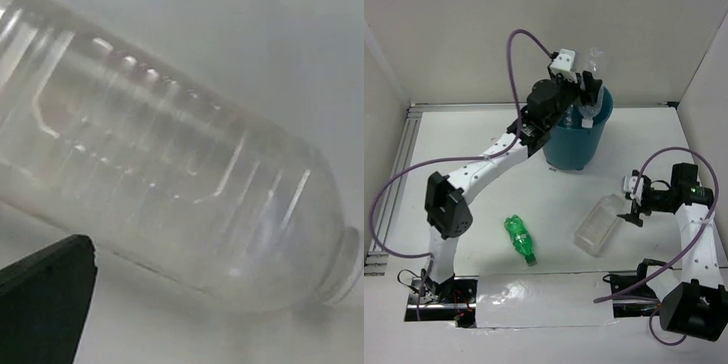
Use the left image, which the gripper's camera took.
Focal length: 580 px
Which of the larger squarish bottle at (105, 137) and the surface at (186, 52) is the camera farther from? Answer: surface at (186, 52)
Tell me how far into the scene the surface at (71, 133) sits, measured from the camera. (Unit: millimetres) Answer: 238
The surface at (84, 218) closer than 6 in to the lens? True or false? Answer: False.
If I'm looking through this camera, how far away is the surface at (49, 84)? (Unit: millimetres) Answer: 238
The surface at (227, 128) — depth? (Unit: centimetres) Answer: 24.0
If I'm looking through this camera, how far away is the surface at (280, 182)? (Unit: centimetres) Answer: 24.5
